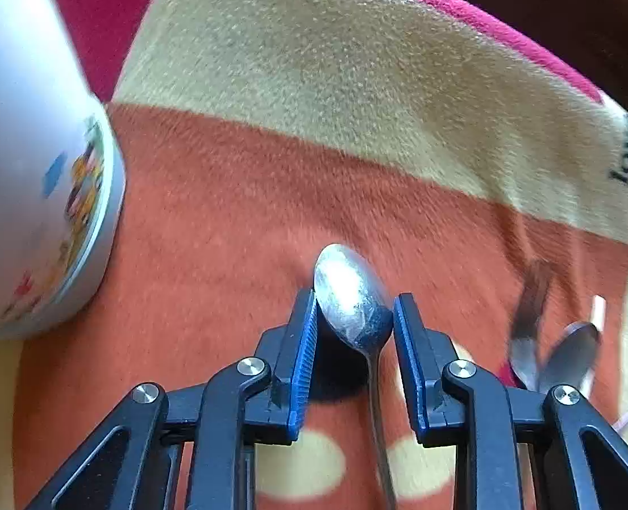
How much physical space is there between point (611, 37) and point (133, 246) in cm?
105.9

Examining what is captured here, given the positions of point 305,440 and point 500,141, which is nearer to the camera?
point 305,440

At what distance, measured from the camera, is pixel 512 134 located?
0.151 meters

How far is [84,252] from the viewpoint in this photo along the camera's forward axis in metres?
0.097

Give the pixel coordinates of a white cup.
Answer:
(1, 134)

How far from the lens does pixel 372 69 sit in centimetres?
13.6

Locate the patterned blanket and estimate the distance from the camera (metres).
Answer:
[359, 77], 0.137 metres

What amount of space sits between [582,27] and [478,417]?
3.249ft

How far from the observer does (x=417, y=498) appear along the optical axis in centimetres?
12.2

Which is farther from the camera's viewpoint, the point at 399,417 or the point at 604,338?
the point at 604,338

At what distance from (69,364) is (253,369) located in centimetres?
8.4

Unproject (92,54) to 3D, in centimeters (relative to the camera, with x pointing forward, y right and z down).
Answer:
(12.0, -10.7, -8.9)

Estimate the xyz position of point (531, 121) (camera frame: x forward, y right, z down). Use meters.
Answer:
(0.149, 0.114, -0.069)

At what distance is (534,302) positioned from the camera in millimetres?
159

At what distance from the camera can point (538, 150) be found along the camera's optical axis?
0.155 meters

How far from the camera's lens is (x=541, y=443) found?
0.207ft

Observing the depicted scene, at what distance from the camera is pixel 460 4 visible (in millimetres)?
130

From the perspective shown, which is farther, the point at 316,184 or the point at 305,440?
the point at 316,184

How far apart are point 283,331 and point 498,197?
0.127 m
